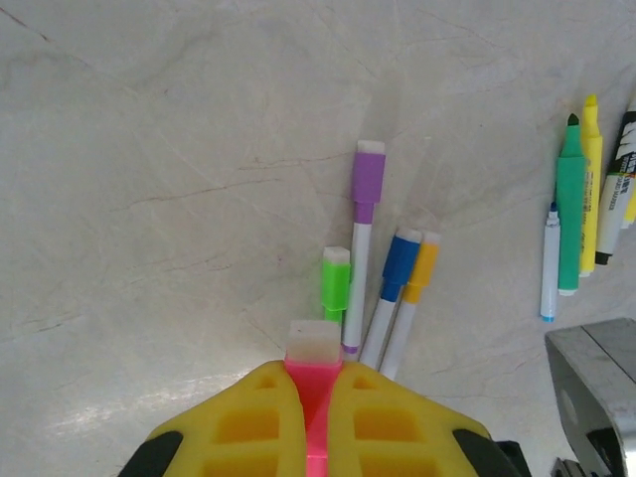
Input: At which pixel can you see a green marker, and how far away, in m? It may not be in the frame, in which case answer 'None'.
Output: (568,208), 0.257 m
Input: Give a pixel on a yellow highlighter, and its distance along the optical axis in m. It may not be in the frame, in which case answer 'None'.
Output: (592,179), 0.255 m
Input: Where in the image do you see a purple-capped pen, and how far from the camera (in m)? It may not be in the frame, in which case answer 'None'.
Output: (365,198), 0.192 m
Input: What's the 3D distance pixel (614,360) to pixel (611,243), in m?
Output: ~0.233 m
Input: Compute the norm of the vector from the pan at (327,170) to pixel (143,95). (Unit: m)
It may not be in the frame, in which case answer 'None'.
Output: None
Input: Let me know how far beyond the orange-capped pen at (419,274) pixel (601,58) sits along the viewing direction. (Unit: m)
It may not be in the frame, in which case answer 'None'.
Output: ~0.036 m
